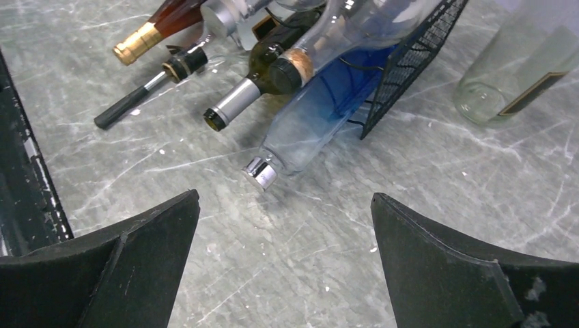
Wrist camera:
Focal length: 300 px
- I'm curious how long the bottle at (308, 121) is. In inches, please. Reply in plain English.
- Probably 7 in.
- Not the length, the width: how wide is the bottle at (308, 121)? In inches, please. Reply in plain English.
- It measures about 2 in.
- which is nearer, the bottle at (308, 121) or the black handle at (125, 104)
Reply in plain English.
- Closer: the bottle
